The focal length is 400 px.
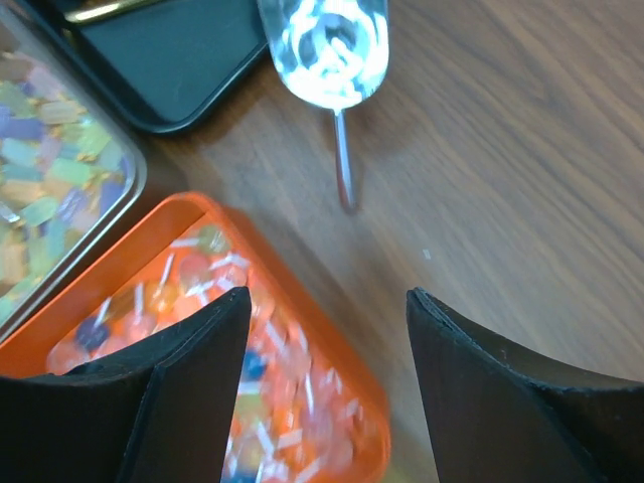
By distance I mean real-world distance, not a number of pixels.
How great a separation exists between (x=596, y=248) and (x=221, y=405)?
0.24 m

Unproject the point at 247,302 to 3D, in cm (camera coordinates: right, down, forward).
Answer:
(-3.1, 2.0, 14.7)

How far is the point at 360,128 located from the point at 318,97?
68 millimetres

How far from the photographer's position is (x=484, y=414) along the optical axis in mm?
77

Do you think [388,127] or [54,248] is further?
[54,248]

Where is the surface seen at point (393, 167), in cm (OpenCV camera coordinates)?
(4.2, -5.2, 25.8)

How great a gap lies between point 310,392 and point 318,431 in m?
0.02

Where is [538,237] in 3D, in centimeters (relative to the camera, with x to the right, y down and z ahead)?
(13.0, -0.6, 24.4)

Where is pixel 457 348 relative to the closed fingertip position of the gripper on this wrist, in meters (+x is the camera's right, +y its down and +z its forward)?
(0.031, 0.006, -0.057)

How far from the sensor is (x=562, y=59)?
0.25 m

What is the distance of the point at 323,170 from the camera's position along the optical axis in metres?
0.26

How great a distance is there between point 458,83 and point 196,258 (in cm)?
20.8

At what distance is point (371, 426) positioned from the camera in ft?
0.79

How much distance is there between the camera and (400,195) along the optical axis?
25.6cm

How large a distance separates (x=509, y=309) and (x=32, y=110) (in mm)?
360

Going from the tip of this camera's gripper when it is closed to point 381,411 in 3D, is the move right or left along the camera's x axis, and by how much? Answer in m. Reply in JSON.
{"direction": "right", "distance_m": 0.030}

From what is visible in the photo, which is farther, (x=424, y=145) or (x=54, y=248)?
(x=54, y=248)

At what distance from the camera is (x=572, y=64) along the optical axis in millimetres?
246

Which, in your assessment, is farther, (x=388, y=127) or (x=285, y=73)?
(x=388, y=127)

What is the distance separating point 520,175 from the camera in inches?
9.73

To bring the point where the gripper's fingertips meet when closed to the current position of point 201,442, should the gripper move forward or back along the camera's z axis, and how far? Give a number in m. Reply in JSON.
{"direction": "back", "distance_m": 0.052}

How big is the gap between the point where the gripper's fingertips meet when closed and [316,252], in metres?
0.11

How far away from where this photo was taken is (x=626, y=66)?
0.793 ft

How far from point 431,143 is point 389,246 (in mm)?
72

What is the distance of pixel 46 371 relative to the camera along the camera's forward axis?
27.5 centimetres

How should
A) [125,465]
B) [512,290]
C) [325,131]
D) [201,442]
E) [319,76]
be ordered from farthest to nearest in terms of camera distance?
[325,131], [512,290], [319,76], [201,442], [125,465]

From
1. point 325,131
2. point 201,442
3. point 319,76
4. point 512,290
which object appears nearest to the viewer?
point 201,442
